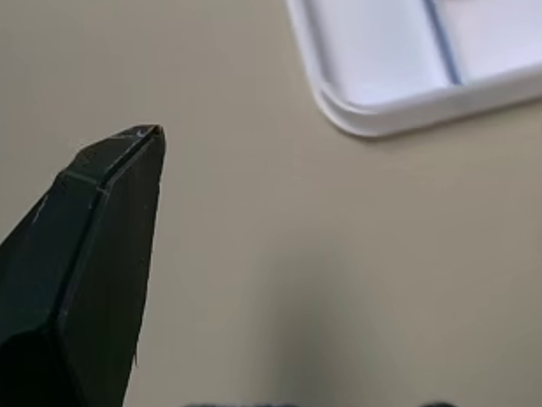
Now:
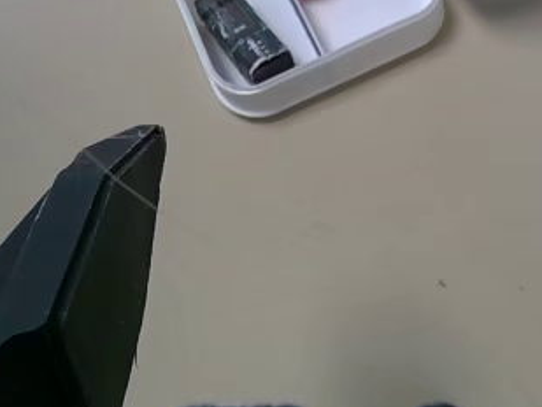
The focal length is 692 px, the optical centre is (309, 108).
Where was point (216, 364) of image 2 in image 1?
out of view
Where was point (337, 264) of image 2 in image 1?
[439, 344]
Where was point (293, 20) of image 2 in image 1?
[422, 19]
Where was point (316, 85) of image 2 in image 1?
[442, 110]
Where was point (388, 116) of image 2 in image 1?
[523, 168]
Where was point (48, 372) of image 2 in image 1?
on the gripper
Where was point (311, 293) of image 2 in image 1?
[403, 375]
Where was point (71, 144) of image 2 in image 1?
[129, 119]
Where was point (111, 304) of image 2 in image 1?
on the gripper
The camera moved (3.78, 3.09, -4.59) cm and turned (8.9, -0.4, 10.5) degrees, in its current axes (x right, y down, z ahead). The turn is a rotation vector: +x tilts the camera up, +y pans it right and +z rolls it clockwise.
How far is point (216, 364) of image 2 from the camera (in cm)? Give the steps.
In image 1: out of view, so can't triangulate
Depth ≈ 19.8 cm
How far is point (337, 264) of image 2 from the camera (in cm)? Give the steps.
In image 1: (439, 344)
Lens distortion: small
Corrected for the turn = (439, 344) rotated by (-8.9, 0.4, -10.5) degrees = (507, 441)
Parallax in y = 441 − 264 = 177 px
Pixels from centre = 441 − 108 = 333 px
Depth = (focal length × move down − pixels from centre × move ahead) / parallax = (692 × 3.09 − 333 × (-4.59)) / 177 = (2138.28 − (-1528.47)) / 177 = 3666.75 / 177 = 20.7 cm
